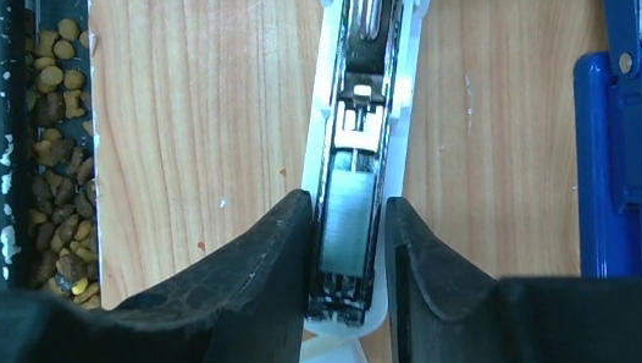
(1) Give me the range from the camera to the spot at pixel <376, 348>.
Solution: About 168 mm from the camera.
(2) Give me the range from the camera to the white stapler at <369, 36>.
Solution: About 132 mm from the camera.
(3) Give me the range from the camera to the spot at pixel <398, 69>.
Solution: About 136 mm from the camera.
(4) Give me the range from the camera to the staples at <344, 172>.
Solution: About 137 mm from the camera.
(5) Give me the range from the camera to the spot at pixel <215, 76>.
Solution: About 164 mm from the camera.
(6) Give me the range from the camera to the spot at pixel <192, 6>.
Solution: About 163 mm from the camera.
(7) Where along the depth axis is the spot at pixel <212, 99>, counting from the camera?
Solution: The spot at pixel <212, 99> sits about 165 mm away.
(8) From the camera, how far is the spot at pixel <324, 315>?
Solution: Somewhere near 141 mm.
